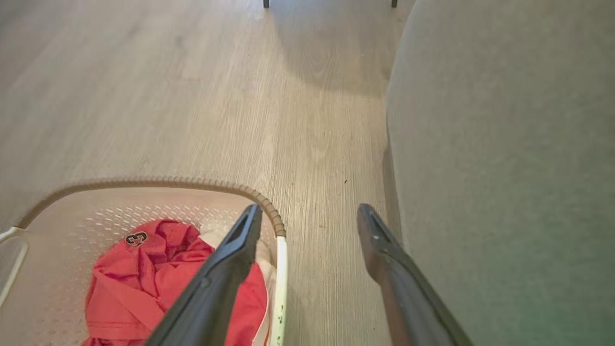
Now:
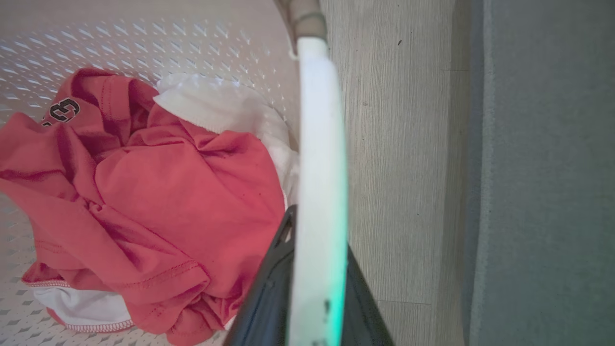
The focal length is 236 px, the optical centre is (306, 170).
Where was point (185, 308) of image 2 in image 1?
out of view
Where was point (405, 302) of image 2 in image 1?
out of view
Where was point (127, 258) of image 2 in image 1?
out of view
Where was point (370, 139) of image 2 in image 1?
[326, 258]
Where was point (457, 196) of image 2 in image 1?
hidden
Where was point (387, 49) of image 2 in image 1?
[336, 185]
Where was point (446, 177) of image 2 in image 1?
hidden
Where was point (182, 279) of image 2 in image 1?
out of view
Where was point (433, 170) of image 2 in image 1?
hidden
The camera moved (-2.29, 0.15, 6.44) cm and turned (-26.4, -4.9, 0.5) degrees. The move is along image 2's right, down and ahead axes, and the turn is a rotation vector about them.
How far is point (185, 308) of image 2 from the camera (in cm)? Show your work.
Match in image 1: out of view, so can't triangulate
Estimated depth ≈ 15.7 cm
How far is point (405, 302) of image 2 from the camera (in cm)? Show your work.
Match in image 1: out of view, so can't triangulate
Estimated depth ≈ 29.1 cm
